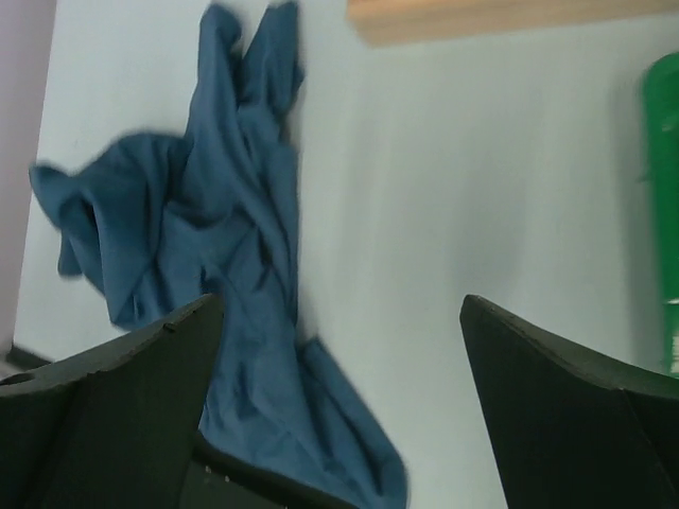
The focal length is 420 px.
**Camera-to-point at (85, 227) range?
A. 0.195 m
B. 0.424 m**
B

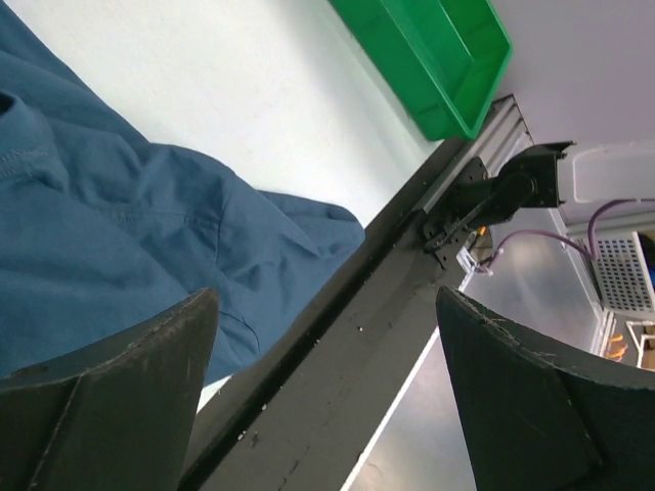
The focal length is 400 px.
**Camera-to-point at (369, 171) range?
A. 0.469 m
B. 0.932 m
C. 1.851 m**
A

